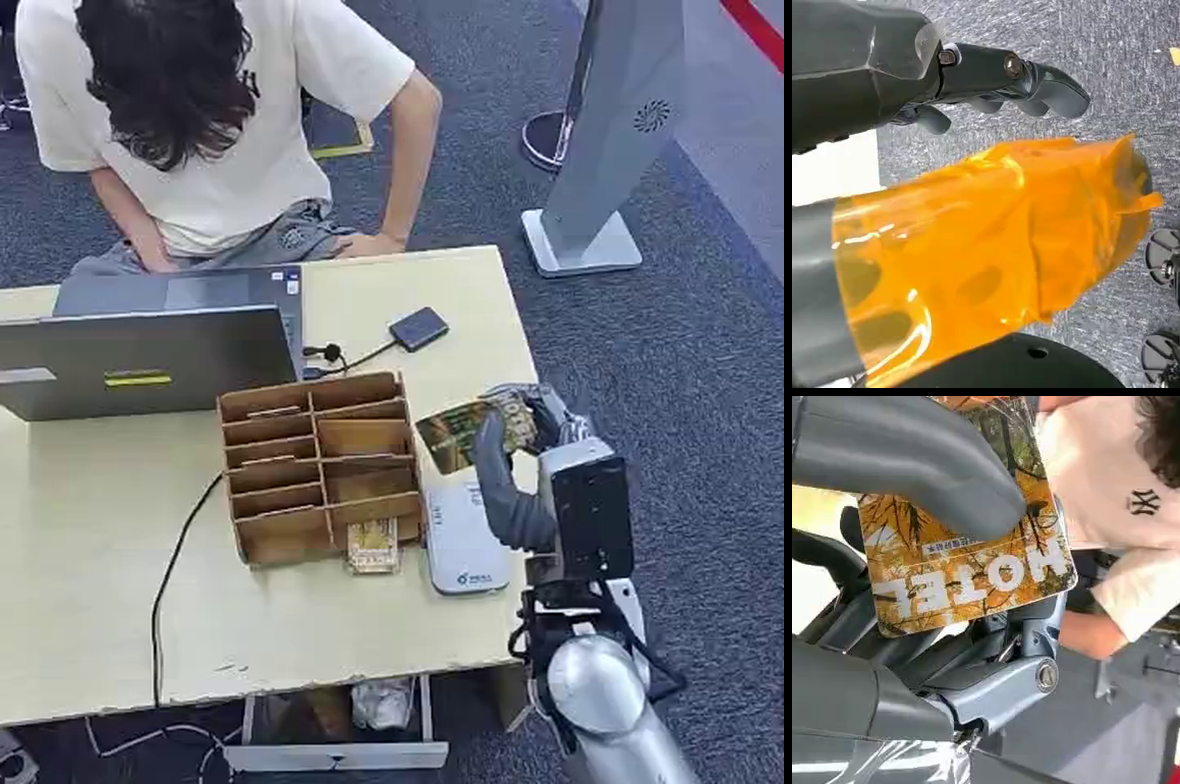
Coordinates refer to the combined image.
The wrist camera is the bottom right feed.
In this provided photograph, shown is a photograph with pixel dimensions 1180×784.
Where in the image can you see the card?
[960,571]

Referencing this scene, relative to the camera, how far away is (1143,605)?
0.924 meters

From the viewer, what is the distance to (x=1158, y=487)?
910mm

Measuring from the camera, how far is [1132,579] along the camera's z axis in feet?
3.075

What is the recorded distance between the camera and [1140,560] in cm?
95.8

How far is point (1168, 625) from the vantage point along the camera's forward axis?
2201 mm
